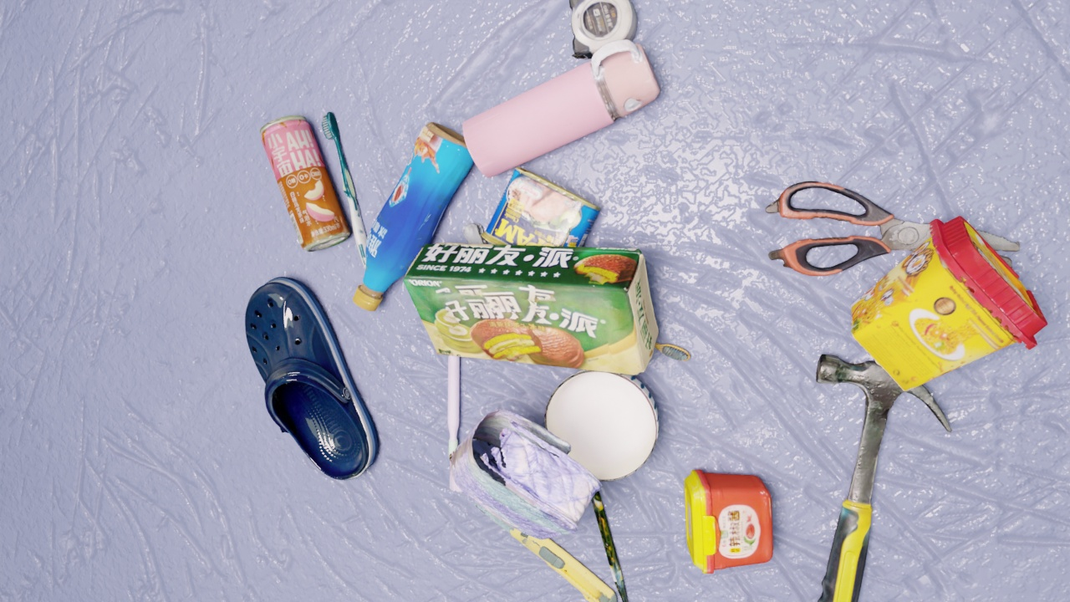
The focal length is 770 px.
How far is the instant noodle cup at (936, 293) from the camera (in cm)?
68.1
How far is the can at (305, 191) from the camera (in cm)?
87.6
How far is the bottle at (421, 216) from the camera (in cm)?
84.2
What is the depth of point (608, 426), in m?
0.770
